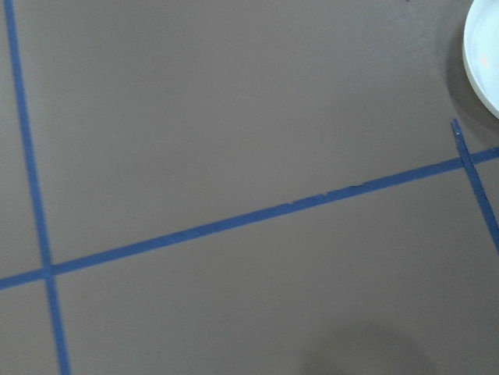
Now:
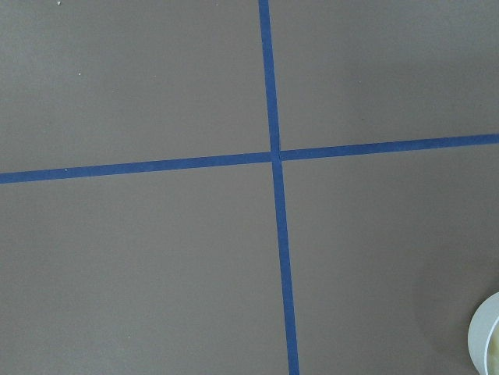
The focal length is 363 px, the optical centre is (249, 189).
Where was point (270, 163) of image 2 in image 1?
[43, 280]
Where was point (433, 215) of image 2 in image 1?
[219, 307]
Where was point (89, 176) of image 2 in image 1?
out of view
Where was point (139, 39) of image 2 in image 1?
out of view
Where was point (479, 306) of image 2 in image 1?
out of view
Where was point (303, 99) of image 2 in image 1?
[72, 207]
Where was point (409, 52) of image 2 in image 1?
[172, 142]
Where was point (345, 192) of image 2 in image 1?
[123, 297]
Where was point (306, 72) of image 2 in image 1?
[73, 180]
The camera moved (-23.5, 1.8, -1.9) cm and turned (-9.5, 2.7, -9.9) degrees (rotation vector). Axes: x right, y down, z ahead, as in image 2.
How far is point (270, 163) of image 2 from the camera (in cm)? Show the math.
Same point in image 1: (43, 280)
Lens distortion: small
Without the rotation = (43, 280) rotated by (9.5, -2.7, 9.9) degrees = (16, 182)
Disparity in x = 16 - 270 = -254 px
Pixels from centre = 16 - 249 = -233 px
Depth = (focal length * move right - pixels from centre * move ahead) / disparity = (363 * (-23.5) - (-233) * (-1.9)) / (-254) = (-8530.5 - 442.7) / (-254) = -8973.2 / (-254) = 35.3 cm
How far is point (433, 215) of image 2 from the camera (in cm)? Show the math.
Same point in image 1: (219, 307)
Lens distortion: small
Without the rotation = (219, 307) rotated by (9.5, -2.7, 9.9) degrees = (189, 236)
Disparity in x = 189 - 433 = -244 px
Pixels from centre = 189 - 249 = -60 px
Depth = (focal length * move right - pixels from centre * move ahead) / disparity = (363 * (-23.5) - (-60) * (-1.9)) / (-244) = (-8530.5 - 114) / (-244) = -8644.5 / (-244) = 35.4 cm
